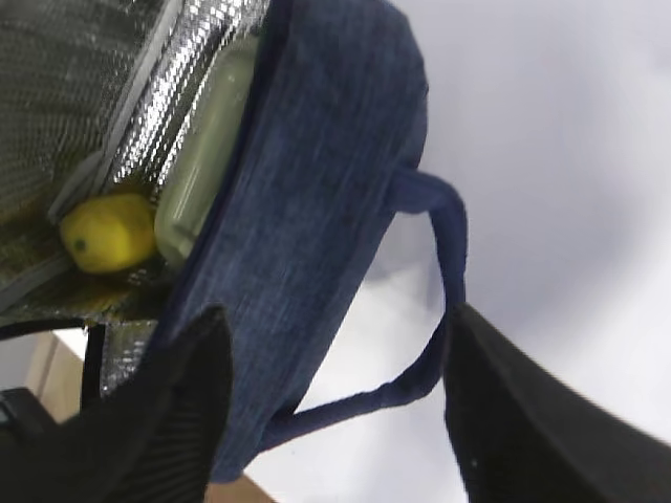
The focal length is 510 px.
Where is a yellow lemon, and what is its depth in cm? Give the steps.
Location: (104, 232)
Edge pixels: (101, 196), (119, 270)
Size in pixels = sqrt((119 - 101)^2 + (270 - 196)^2) = 76 px
Physical size: about 4.4 cm
Depth = focal length * physical size / size in pixels = 510 * 4.4 / 76 = 29.5 cm
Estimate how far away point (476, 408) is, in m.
0.09
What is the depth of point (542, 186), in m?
0.26
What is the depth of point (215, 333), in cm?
10.3
